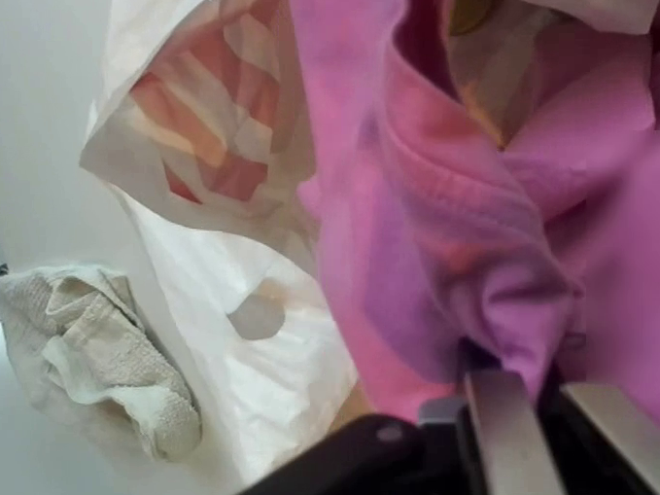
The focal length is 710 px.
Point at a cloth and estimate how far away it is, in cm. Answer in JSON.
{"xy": [97, 377], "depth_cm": 67.1}
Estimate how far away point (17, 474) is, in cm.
129.0
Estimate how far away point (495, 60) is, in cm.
40.2
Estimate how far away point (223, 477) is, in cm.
71.3
